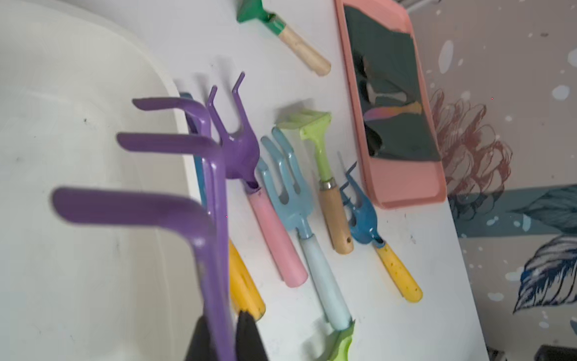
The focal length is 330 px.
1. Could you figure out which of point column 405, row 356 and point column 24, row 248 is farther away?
point column 405, row 356
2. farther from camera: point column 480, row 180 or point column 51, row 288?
point column 480, row 180
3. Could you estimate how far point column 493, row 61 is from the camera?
around 72.6 cm
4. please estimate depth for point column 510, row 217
around 76.2 cm
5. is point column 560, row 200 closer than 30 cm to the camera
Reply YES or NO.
NO
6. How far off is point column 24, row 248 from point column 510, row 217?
around 82.3 cm
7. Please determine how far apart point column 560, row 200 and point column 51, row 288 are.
around 81.1 cm
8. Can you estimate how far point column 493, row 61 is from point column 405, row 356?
around 54.7 cm
